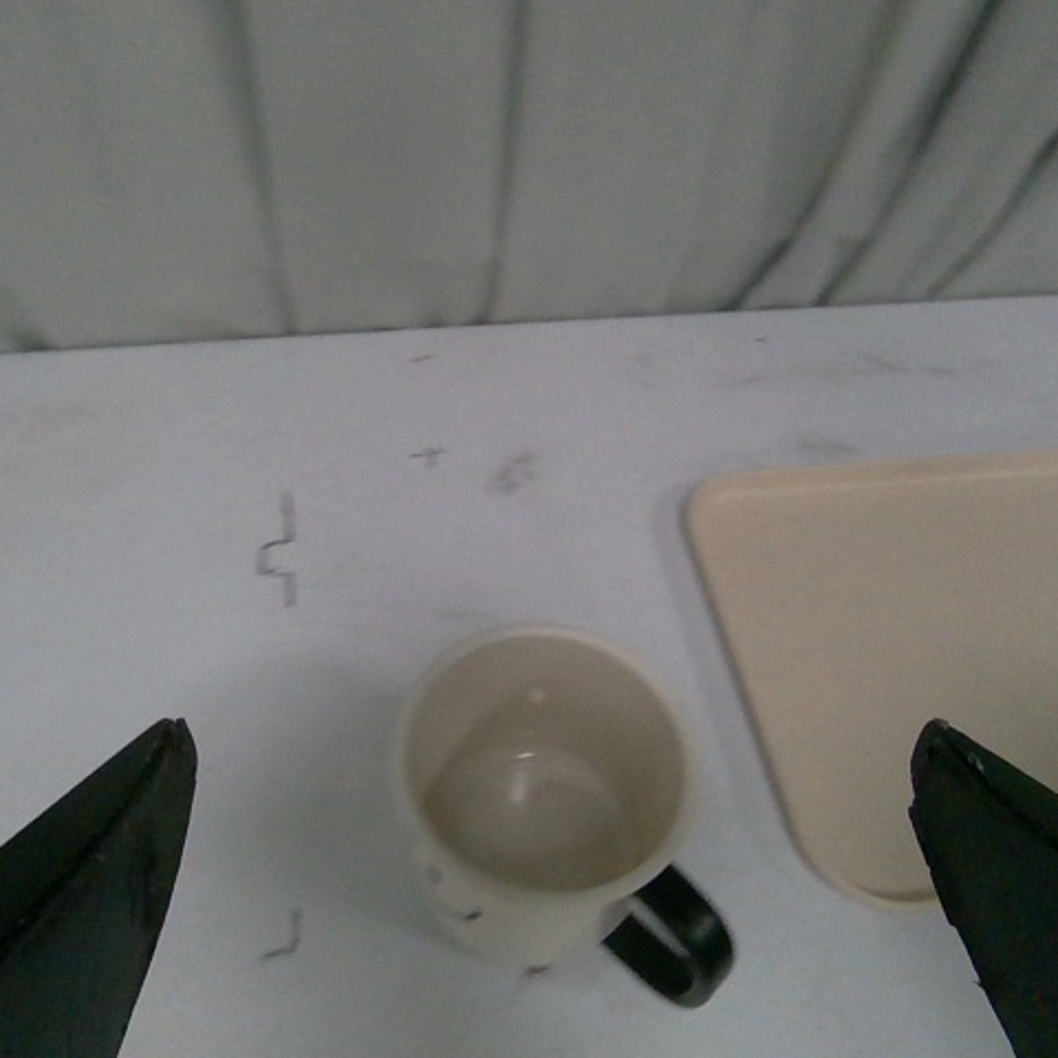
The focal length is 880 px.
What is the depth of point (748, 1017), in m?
0.30
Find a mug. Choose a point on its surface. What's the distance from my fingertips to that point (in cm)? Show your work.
Where the fingertips would meet: pixel (532, 727), depth: about 10.2 cm
Mug: pixel (541, 748), depth: about 35.8 cm
Forward = object depth - fingertip depth = 35.8 - 10.2 = 25.6 cm
Right of the fingertips: about 2.6 cm
Down from the fingertips: about 6.3 cm
Distance = sqrt(forward^2 + right^2 + down^2) = sqrt(25.6^2 + 2.6^2 + 6.3^2) = 26.5 cm
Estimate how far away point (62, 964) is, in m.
0.07
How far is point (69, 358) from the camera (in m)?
0.52
